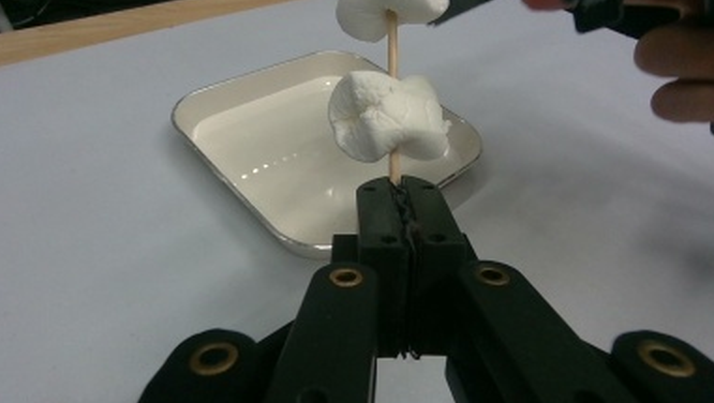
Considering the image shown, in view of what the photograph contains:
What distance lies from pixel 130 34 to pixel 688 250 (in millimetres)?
461

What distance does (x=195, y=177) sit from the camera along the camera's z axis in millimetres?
231

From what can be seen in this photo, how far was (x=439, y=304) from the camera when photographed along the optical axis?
0.08m

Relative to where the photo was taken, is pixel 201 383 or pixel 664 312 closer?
pixel 201 383

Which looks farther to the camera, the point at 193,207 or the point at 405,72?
the point at 405,72

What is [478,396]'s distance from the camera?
6.6cm

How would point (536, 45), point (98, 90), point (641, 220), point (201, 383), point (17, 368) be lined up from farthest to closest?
point (536, 45) > point (98, 90) > point (641, 220) > point (17, 368) > point (201, 383)

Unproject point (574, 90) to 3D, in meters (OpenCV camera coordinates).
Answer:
(0.188, -0.096, 0.350)

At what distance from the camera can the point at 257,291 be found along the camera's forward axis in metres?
0.19

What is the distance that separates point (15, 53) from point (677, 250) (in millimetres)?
498

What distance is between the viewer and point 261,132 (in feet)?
0.86

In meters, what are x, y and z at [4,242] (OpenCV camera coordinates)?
(-0.165, 0.019, 0.189)

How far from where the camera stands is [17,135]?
238 mm

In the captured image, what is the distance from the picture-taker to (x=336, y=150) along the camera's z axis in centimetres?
25.7

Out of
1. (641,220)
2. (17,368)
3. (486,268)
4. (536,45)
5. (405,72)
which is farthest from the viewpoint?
(536,45)

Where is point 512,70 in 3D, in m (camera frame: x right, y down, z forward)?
(0.139, -0.117, 0.362)

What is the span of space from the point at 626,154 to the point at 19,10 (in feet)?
6.55

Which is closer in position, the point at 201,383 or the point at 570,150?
the point at 201,383

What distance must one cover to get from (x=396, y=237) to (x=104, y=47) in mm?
336

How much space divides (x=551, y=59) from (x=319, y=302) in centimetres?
40.3

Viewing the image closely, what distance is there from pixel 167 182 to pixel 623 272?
25.4cm

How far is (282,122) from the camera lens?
27.1 cm

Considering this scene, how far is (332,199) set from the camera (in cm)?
22.8
